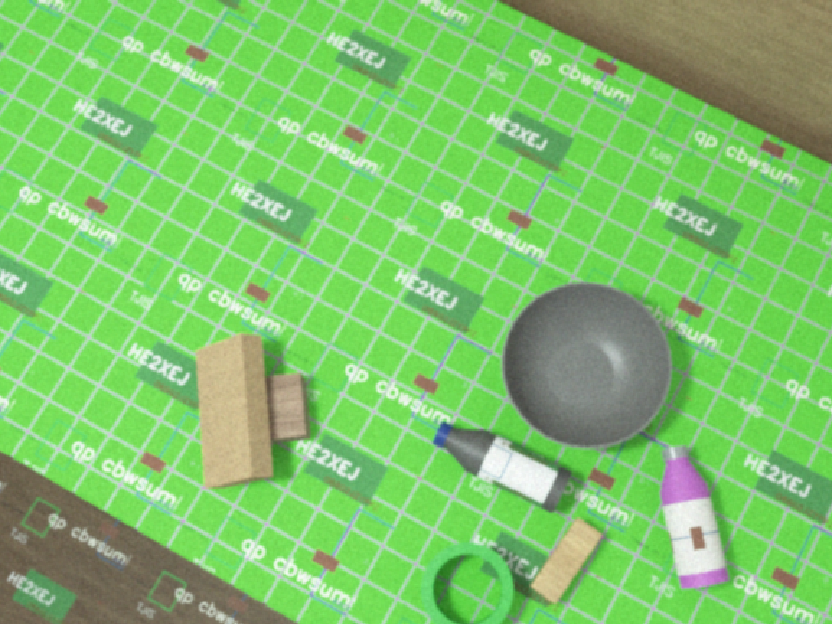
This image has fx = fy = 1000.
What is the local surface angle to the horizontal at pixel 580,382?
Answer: 0°.
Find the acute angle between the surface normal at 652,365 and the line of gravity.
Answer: 59°.
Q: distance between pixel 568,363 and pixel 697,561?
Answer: 27 cm.
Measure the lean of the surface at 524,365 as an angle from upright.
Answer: 43°.
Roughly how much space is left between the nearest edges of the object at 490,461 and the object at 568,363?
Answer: 3 cm.
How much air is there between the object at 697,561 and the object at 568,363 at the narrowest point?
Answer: 4 cm.
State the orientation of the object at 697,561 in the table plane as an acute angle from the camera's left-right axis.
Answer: 80°.
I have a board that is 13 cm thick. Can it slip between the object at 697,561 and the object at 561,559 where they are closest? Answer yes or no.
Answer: No.
